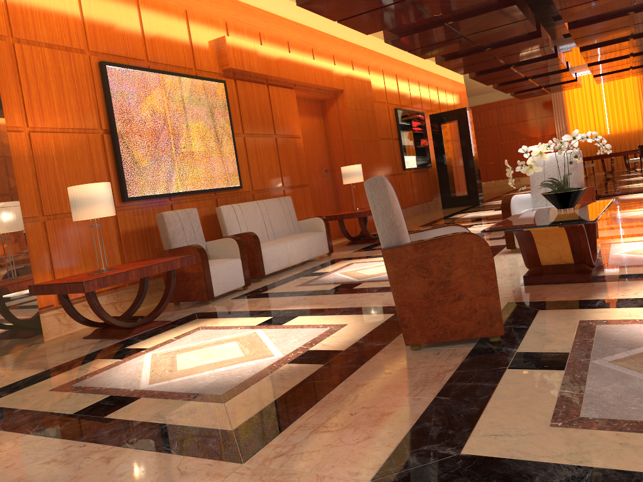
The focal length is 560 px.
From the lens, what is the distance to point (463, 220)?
10.4m

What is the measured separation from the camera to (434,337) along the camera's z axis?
9.63 feet

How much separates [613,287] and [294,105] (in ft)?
20.5

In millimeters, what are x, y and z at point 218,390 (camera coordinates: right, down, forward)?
(-527, 878, 2841)

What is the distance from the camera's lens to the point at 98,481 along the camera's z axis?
203 cm

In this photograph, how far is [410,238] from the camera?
3.53 m

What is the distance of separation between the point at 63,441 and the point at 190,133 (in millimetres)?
4718

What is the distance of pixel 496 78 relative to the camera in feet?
50.2

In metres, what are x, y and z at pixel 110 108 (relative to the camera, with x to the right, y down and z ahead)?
(-2.16, -1.13, 5.70)

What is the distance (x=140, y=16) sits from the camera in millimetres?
6296

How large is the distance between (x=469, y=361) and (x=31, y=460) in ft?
6.53

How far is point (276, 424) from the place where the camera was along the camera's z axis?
2.30 metres

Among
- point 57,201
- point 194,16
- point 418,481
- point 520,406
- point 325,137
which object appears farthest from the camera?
point 325,137

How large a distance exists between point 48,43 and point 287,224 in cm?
371

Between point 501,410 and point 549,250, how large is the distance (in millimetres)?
2299

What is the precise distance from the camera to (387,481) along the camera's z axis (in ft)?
5.69

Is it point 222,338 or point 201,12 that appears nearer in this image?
point 222,338

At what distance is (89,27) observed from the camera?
5.65 m

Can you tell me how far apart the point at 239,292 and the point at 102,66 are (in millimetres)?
2719

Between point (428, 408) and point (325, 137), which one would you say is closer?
point (428, 408)

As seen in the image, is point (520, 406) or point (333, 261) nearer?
point (520, 406)

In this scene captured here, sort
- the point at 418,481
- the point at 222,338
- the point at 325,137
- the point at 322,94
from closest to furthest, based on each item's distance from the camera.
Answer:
the point at 418,481
the point at 222,338
the point at 322,94
the point at 325,137

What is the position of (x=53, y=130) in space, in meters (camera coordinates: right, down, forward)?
(-2.50, -0.83, 5.20)
